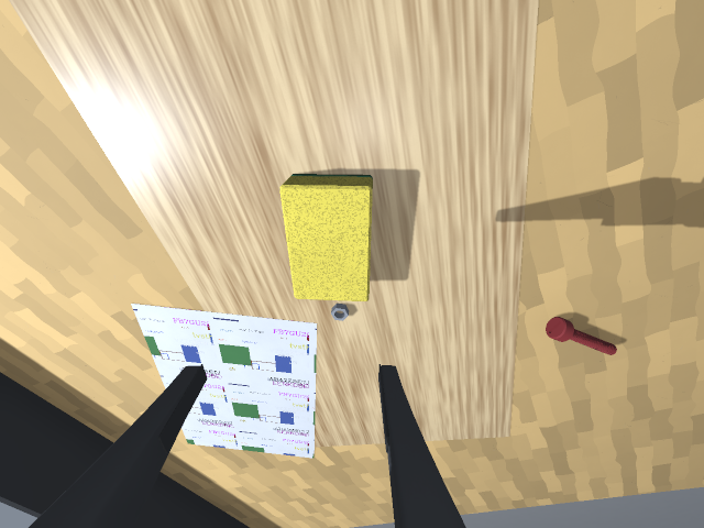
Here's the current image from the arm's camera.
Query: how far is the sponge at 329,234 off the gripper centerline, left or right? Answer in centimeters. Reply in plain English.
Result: In the left-right direction, the sponge at 329,234 is displaced from the claw by 1.0 cm right.
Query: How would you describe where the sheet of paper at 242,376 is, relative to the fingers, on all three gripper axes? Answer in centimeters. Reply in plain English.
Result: In gripper coordinates, the offset from the fingertips to the sheet of paper at 242,376 is 11.4 cm left, 20.0 cm down and 17.5 cm forward.
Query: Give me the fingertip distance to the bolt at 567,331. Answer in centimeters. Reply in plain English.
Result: The gap from the gripper tips to the bolt at 567,331 is around 27.4 cm.
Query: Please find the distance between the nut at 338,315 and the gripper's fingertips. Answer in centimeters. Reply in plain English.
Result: The nut at 338,315 lies roughly 17.7 cm from the fingertips.
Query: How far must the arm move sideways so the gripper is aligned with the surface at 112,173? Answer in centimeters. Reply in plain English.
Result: The off-center distance of the surface at 112,173 from the gripper centerline is 17.7 cm left.
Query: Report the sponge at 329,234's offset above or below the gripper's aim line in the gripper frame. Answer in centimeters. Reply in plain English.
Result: Seen from the wrist camera, the sponge at 329,234 sits off the gripper axis vertically, at 2.1 cm up.
